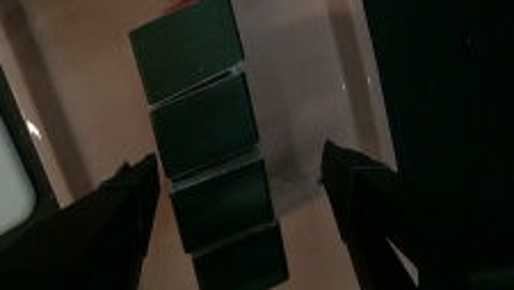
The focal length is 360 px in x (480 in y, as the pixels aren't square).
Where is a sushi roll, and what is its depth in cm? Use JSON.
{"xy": [209, 126], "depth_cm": 12.8}
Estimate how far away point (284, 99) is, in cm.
17.9
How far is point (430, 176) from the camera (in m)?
0.199
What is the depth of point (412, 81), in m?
0.189
